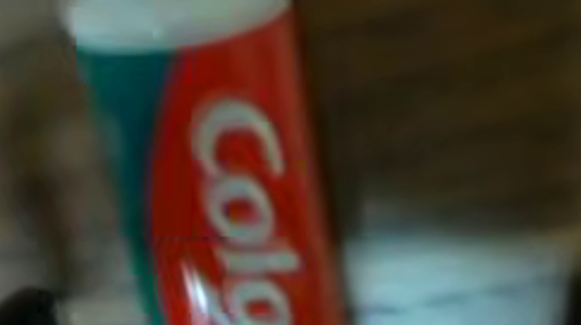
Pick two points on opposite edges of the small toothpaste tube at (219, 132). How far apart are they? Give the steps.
Real size ~ 2.0 cm
Opposite edges: (111, 152), (307, 116)
Size in the image = sqrt((307 - 111)**2 + (152 - 116)**2) = 199 px
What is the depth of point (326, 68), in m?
0.092
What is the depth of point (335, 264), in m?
0.100
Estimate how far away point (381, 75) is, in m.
0.091
